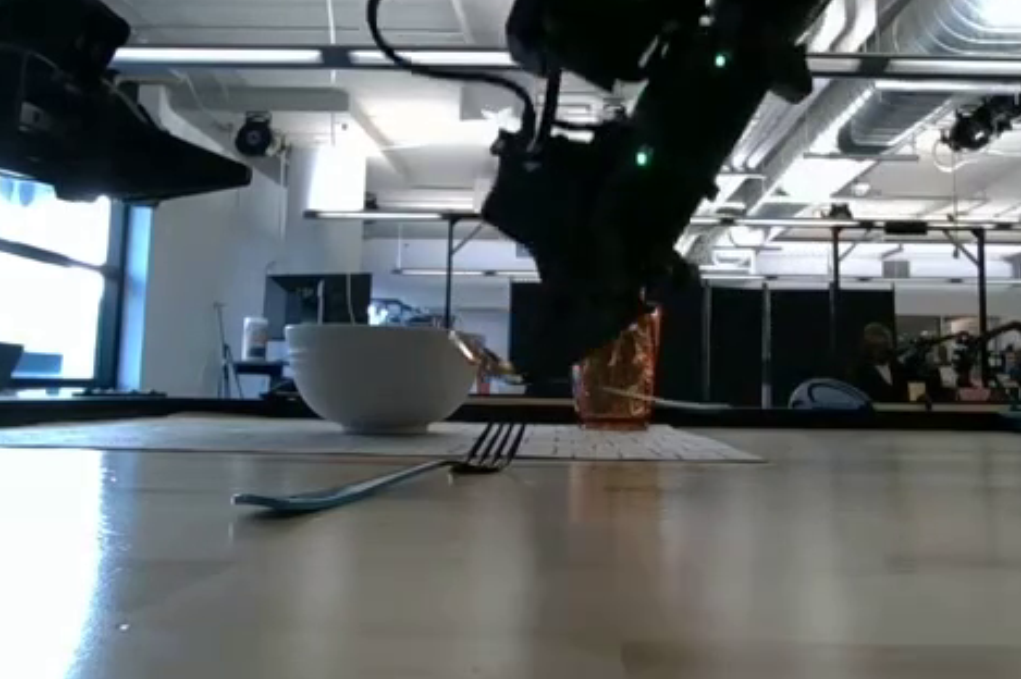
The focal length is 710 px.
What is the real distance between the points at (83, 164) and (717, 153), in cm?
33.0
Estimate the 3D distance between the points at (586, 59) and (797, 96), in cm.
11.1
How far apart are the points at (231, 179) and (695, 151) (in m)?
0.266
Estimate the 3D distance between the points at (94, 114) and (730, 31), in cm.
32.9
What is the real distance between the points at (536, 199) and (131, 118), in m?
0.244
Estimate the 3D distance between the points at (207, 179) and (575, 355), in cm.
23.4
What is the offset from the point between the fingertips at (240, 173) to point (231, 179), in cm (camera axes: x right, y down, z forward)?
-0.2, 0.5, -0.7
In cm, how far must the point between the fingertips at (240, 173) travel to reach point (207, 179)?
1.9
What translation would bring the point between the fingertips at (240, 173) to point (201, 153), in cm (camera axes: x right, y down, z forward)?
-1.5, -0.8, -1.5
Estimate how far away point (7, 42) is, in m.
0.315
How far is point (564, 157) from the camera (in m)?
0.374
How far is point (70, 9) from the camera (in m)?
0.378
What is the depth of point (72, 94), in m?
0.369
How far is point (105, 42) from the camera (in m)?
0.417
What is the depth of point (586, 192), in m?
0.375
